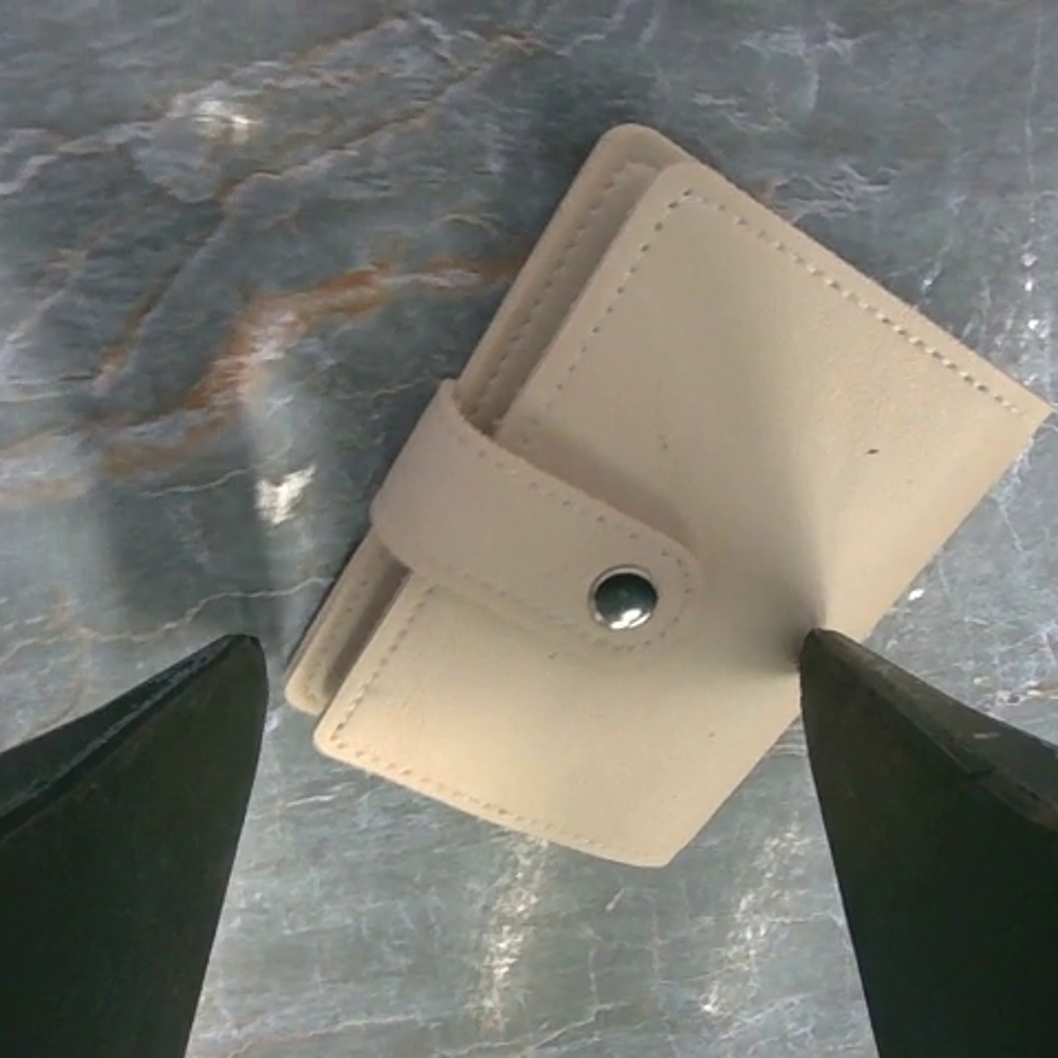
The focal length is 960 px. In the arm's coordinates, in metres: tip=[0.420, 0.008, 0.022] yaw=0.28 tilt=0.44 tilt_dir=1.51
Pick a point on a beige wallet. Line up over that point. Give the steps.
Beige wallet: at (704, 452)
Where the gripper would land: (529, 651)
Gap right in the picture ≈ 0.024 m
Gap up in the picture ≈ 0.034 m
Picture right, in the arm's axes = (cos(yaw), sin(yaw)) = (cos(0.28), sin(0.28)) = (0.961, 0.276)
Picture up, in the arm's axes = (-sin(yaw), cos(yaw)) = (-0.276, 0.961)
Move = gap right × picture right + gap up × picture up = 0.024 × (0.961, 0.276) + 0.034 × (-0.276, 0.961) = (0.014, 0.039) m
Target = tip + move = (0.420, 0.008) + (0.014, 0.039) = (0.434, 0.047) m
Distance to move = √(0.014² + 0.039²) = 0.041 m
Lined up before the move (within 0.02 m)? 0.041 ≥ 0.02, so no
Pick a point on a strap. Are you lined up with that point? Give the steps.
Strap: at (490, 530)
Where the gripper would land: (529, 651)
Gap right in the picture ≈ -0.006 m
Gap up in the picture ≈ 0.025 m
Picture right, in the arm's axes = (cos(yaw), sin(yaw)) = (cos(0.28), sin(0.28)) = (0.961, 0.276)
Picture up, in the arm's axes = (-sin(yaw), cos(yaw)) = (-0.276, 0.961)
Move = gap right × picture right + gap up × picture up = -0.006 × (0.961, 0.276) + 0.025 × (-0.276, 0.961) = (-0.013, 0.022) m
Target = tip + move = (0.420, 0.008) + (-0.013, 0.022) = (0.407, 0.030) m
Distance to move = √((-0.013)² + 0.022²) = 0.026 m
Lined up (within 0.02 m)? 0.026 ≥ 0.02, so no
